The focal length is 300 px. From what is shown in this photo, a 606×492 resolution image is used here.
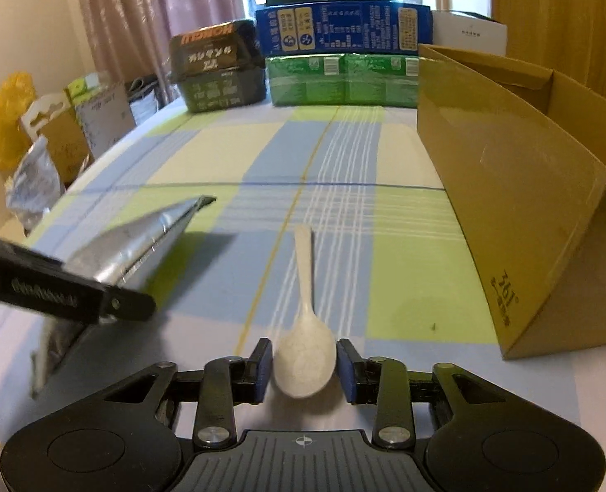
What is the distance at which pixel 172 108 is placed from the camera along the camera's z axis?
0.630m

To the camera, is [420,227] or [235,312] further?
[420,227]

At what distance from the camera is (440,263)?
21.6cm

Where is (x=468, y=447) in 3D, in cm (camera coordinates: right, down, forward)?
(3.3, 3.9, 4.5)

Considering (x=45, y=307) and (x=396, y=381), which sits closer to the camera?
(x=396, y=381)

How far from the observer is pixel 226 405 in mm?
65

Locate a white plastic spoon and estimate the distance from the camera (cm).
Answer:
(304, 271), 22.4 cm

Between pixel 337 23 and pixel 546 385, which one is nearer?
pixel 546 385

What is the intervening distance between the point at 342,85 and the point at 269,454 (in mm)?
518

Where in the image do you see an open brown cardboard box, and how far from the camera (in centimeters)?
(510, 202), 14.7 centimeters

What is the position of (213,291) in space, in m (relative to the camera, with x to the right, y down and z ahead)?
(-0.066, 0.033, 0.219)

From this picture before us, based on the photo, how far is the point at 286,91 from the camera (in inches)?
19.18

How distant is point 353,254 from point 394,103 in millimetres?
356

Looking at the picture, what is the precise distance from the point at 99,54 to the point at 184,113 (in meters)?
1.498

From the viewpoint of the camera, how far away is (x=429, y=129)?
1.054 ft

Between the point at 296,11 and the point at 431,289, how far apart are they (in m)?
0.459

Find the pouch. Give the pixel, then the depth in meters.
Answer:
(138,242), 0.191 meters

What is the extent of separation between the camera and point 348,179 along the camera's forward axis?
12.33 inches

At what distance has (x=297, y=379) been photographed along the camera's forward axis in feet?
0.423

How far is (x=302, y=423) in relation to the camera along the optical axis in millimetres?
142
